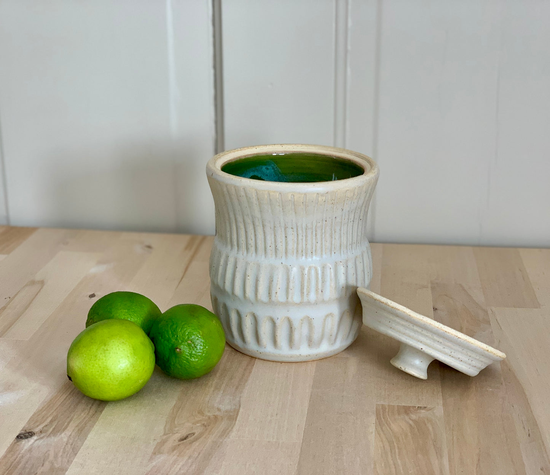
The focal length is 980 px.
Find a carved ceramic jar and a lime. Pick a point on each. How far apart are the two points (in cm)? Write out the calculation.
Carved ceramic jar: at (290, 247), depth ≈ 64.5 cm
Lime: at (111, 360), depth ≈ 60.3 cm
Difference across the image ≈ 13.1 cm
Depth difference = 64.5 - 60.3 = 4.2 cm
Distance = √(difference across the image² + depth difference²) = √(13.1² + 4.2²) = 13.8 cm
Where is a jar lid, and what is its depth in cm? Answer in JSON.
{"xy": [424, 338], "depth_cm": 63.3}
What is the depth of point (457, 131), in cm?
86.4
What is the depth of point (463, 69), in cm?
84.3
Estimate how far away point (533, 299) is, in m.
0.768
